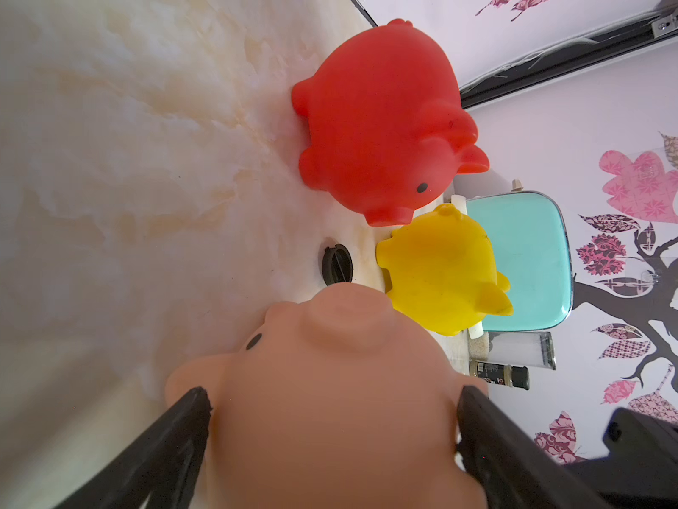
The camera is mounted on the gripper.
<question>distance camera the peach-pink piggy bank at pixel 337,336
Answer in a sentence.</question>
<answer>The distance from the camera to the peach-pink piggy bank at pixel 337,336 is 9.7 cm.</answer>
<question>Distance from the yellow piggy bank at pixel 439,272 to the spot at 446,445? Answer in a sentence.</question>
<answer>The spot at 446,445 and the yellow piggy bank at pixel 439,272 are 18.7 cm apart.</answer>
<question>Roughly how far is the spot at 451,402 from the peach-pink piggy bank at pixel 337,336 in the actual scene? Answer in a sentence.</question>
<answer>The distance separating the spot at 451,402 and the peach-pink piggy bank at pixel 337,336 is roughly 4.3 cm.</answer>
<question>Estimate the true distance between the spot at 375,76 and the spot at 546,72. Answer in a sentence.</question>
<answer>The distance of the spot at 375,76 from the spot at 546,72 is about 73.6 cm.</answer>
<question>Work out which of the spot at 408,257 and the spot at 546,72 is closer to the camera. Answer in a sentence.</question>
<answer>Between the spot at 408,257 and the spot at 546,72, the one more in the foreground is the spot at 408,257.</answer>
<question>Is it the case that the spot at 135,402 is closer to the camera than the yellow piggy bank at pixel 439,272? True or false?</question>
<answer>True</answer>
